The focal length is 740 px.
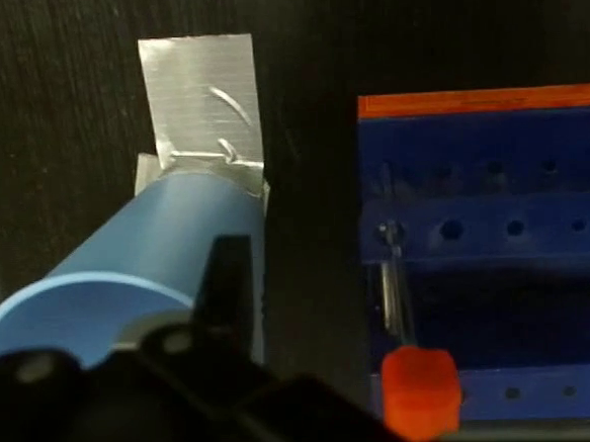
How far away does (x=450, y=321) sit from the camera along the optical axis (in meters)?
0.30

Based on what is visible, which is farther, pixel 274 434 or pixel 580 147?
pixel 580 147

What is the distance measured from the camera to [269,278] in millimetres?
356

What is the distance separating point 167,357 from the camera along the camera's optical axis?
10.9 centimetres

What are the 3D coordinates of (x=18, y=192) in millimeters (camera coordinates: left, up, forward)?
(126, 13, 348)

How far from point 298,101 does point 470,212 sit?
102mm

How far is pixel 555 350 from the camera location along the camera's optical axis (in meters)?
0.28

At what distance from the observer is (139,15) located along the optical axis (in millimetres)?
310

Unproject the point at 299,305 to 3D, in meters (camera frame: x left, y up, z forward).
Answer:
(-0.002, -0.041, 0.361)

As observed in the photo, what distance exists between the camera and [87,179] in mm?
342

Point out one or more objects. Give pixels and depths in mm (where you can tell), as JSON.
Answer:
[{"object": "handle", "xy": [421, 395]}, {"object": "cup", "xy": [152, 238], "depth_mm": 238}]

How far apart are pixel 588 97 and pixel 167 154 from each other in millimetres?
177

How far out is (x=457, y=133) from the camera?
0.931 ft

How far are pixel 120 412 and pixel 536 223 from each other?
0.592 ft

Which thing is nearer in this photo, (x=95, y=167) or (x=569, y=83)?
(x=569, y=83)

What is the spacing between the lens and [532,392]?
0.28 meters

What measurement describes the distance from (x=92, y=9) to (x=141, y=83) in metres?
0.04

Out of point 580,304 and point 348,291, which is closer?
point 580,304
